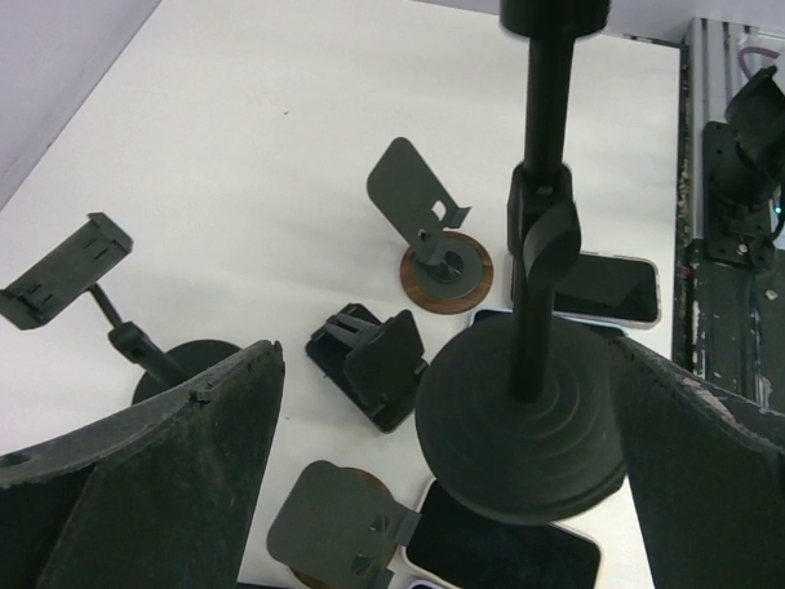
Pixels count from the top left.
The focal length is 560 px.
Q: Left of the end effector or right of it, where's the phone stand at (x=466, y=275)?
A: right
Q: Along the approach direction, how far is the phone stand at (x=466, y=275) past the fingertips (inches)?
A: 10.8
